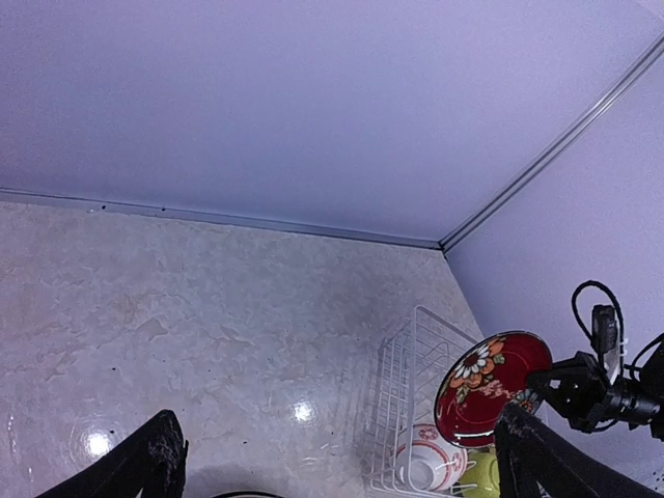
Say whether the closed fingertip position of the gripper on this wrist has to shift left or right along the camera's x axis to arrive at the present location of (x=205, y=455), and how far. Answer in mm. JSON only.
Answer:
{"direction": "left", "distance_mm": 154}

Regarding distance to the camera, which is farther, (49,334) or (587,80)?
(587,80)

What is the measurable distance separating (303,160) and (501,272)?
0.641 m

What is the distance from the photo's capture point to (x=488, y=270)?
0.967 meters

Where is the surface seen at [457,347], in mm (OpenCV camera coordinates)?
(283, 222, 786)

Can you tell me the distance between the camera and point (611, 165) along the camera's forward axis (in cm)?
69.4

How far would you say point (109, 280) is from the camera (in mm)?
434

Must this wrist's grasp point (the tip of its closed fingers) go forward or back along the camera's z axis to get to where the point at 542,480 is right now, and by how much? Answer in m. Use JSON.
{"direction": "back", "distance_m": 0.029}

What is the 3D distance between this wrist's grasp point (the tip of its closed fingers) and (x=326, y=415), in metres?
0.455

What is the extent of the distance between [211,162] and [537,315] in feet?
2.732

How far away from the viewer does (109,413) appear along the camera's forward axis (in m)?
0.339

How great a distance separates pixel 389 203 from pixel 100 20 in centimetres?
65.8

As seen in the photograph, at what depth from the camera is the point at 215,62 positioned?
40.5cm

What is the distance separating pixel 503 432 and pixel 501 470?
0.013 metres

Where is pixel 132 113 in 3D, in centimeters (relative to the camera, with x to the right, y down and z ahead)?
(-26.8, -18.2, 41.6)

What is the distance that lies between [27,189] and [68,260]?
15.7 cm

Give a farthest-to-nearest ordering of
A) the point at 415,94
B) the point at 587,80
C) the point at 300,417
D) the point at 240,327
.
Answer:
the point at 587,80 > the point at 415,94 > the point at 240,327 > the point at 300,417

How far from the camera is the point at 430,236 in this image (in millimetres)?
1002

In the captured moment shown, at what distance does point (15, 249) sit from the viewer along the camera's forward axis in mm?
364

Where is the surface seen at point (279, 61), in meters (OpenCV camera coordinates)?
(-0.070, -0.247, 0.435)

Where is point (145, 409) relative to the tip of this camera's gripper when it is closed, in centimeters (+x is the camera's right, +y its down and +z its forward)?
(-22.4, 13.9, 27.5)

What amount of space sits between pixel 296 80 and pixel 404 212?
0.466m

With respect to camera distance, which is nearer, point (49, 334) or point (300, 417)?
point (49, 334)

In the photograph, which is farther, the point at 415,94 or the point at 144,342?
the point at 415,94

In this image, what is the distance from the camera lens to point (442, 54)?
1.625ft

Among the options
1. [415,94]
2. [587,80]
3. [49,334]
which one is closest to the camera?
[49,334]

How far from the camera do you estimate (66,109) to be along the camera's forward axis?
14.38 inches
